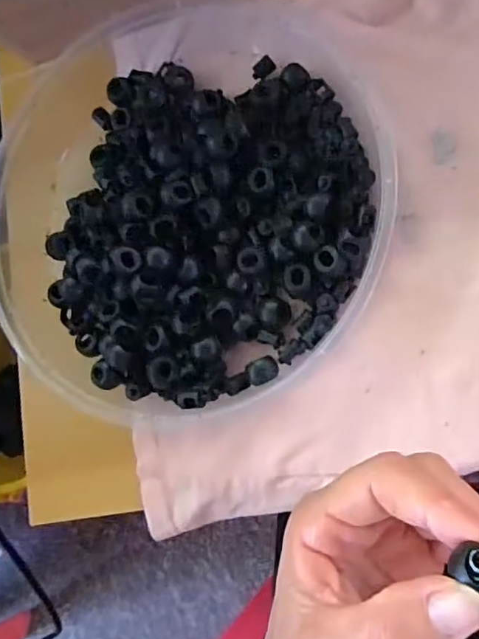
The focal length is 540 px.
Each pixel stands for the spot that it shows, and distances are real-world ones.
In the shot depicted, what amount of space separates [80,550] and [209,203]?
0.806 metres

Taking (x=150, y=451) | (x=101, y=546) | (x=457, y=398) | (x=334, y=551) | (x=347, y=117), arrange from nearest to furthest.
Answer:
(x=334, y=551), (x=457, y=398), (x=347, y=117), (x=150, y=451), (x=101, y=546)

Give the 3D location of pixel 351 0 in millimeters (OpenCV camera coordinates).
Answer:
(65, -183, 296)

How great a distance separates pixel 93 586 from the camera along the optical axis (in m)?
0.894

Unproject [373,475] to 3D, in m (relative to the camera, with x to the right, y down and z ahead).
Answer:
(0.047, 0.053, 0.184)

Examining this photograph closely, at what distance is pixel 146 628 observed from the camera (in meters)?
0.884

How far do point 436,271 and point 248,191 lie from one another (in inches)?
4.33

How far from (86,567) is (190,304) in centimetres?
77.3

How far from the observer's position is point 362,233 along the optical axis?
0.273 m

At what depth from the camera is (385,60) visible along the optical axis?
29.0 centimetres

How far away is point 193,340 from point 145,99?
0.154 metres

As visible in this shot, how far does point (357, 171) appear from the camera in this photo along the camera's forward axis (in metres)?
0.281

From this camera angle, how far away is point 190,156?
30.1 cm

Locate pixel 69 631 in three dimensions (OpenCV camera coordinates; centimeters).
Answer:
(-25.6, 48.1, 90.5)

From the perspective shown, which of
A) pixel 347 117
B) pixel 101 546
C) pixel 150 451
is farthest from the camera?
pixel 101 546

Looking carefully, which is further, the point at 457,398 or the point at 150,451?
the point at 150,451

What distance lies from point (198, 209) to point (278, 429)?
0.423ft

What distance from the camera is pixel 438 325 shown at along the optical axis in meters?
0.271

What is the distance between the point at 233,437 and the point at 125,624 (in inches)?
27.99

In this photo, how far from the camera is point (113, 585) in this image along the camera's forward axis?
88.1 cm

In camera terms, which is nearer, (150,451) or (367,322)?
(367,322)

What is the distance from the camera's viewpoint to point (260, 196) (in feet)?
0.961
